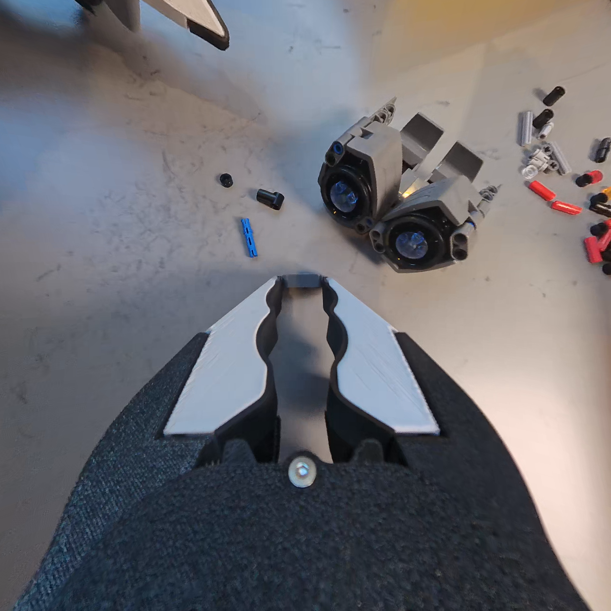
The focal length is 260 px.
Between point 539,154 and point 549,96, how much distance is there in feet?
0.15

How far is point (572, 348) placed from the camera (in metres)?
0.15

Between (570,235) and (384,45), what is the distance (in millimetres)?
178

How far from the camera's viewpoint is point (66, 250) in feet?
0.51

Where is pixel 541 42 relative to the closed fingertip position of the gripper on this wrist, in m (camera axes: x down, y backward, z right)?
(-0.171, -0.029, 0.167)

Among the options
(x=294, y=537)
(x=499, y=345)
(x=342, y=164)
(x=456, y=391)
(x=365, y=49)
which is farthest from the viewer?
(x=365, y=49)

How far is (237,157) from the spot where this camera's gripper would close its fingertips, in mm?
93

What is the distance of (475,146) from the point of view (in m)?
0.17

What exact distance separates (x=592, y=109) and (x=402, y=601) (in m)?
0.29

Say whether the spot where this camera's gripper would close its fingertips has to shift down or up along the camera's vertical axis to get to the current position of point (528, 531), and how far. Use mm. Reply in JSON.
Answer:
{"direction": "down", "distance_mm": 56}

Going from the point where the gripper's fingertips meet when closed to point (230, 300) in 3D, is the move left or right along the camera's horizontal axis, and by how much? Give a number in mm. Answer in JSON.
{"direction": "left", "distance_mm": 45}

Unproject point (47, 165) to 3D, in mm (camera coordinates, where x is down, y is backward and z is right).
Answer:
(-89, -163, -164)

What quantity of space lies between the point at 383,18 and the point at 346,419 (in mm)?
264

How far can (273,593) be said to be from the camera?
3.8 centimetres

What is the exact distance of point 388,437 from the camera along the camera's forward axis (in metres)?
0.06

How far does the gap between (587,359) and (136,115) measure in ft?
1.05

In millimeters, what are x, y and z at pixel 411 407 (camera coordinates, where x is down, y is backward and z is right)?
(27, -68, 28)

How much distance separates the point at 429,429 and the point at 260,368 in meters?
0.05

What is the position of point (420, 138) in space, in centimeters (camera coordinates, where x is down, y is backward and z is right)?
(-9.7, -14.9, 6.7)

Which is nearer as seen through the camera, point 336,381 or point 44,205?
point 336,381

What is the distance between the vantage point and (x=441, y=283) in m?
0.16

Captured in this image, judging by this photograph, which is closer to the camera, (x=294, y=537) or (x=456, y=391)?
(x=294, y=537)

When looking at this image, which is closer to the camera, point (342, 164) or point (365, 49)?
point (342, 164)

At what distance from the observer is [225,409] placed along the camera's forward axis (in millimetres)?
67

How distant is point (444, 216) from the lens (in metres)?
0.12

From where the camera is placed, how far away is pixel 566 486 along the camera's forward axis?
14.1 centimetres

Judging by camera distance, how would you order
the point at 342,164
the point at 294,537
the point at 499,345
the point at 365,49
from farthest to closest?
1. the point at 365,49
2. the point at 499,345
3. the point at 342,164
4. the point at 294,537
